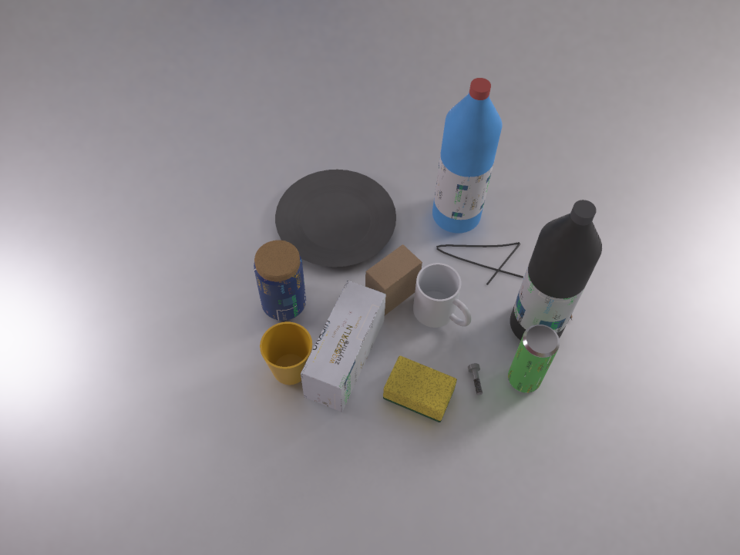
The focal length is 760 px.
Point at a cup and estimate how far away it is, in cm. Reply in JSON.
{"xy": [286, 351], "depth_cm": 120.9}
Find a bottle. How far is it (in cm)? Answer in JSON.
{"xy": [466, 159], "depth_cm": 118.7}
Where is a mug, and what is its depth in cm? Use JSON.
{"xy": [438, 287], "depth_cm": 127.3}
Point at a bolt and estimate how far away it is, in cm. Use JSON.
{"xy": [475, 377], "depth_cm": 119.0}
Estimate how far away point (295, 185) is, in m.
1.383
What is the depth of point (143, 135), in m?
1.462
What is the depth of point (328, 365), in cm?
111.5
